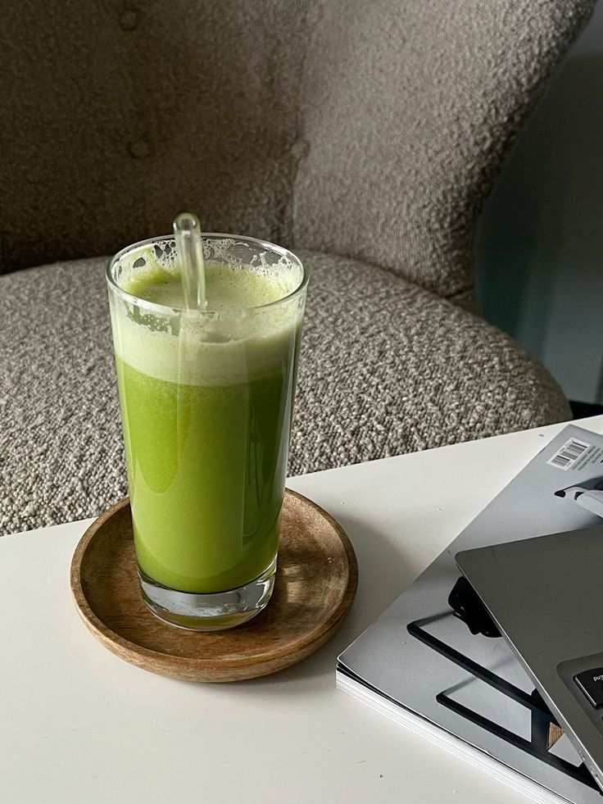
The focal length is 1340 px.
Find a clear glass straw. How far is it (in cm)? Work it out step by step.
Location: (191, 260)
Edges: (184, 212), (197, 309)
Apparent size = sqrt((197 - 184)^2 + (309 - 212)^2) = 98 px
Actual size: about 3.6 cm
Depth = focal length * actual size / apparent size = 1340 * 3.6 / 98 = 49.2 cm
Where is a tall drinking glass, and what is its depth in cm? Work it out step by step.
Location: (205, 421)
Edges: (205, 628), (208, 234)
Apparent size = sqrt((208 - 205)^2 + (628 - 234)^2) = 394 px
Actual size: about 15.8 cm
Depth = focal length * actual size / apparent size = 1340 * 15.8 / 394 = 53.7 cm
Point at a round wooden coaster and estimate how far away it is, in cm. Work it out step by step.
Location: (233, 649)
Edges: (78, 607), (353, 592)
Apparent size = sqrt((353 - 78)^2 + (607 - 592)^2) = 275 px
Actual size: about 11.8 cm
Depth = focal length * actual size / apparent size = 1340 * 11.8 / 275 = 57.5 cm
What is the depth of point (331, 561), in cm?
60.1
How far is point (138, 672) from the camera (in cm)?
53.9
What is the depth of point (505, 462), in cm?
68.5
